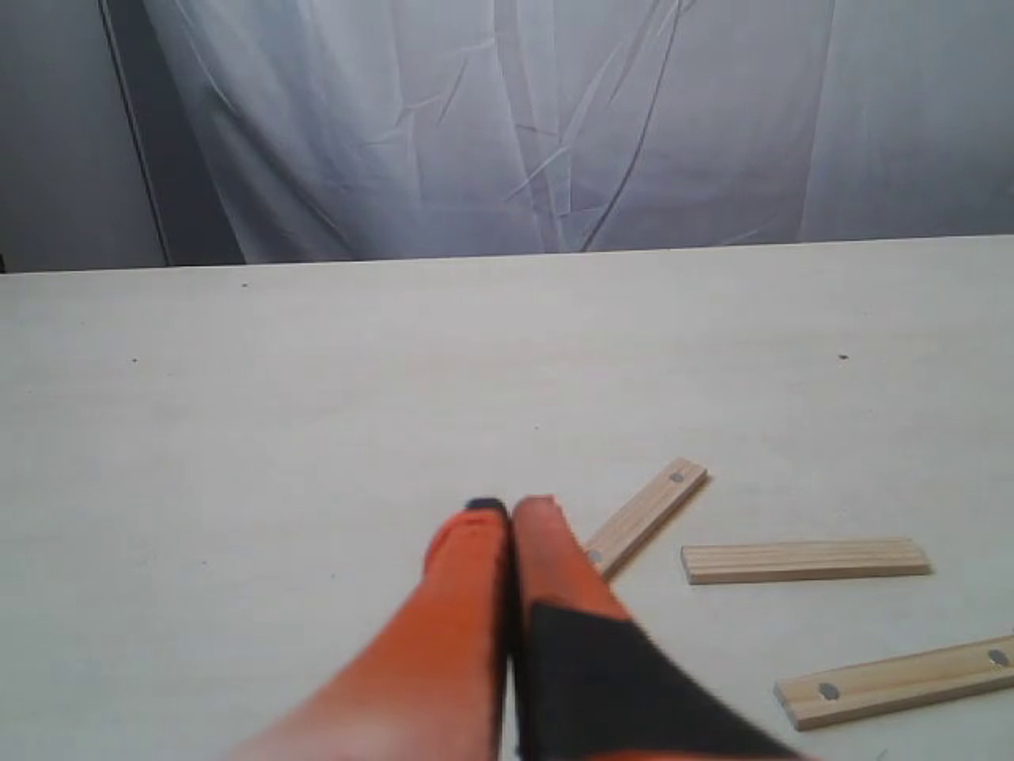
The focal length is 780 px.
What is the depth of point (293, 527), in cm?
40.5
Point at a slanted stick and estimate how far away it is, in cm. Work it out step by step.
Location: (647, 516)
Edges: (630, 498), (660, 527)
Size in pixels = sqrt((660 - 630)^2 + (527 - 498)^2) = 42 px
Physical size ≈ 2.3 cm
Depth = focal length * physical size / size in pixels = 780 * 2.3 / 42 = 42.7 cm
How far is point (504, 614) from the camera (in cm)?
9.7
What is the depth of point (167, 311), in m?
0.617
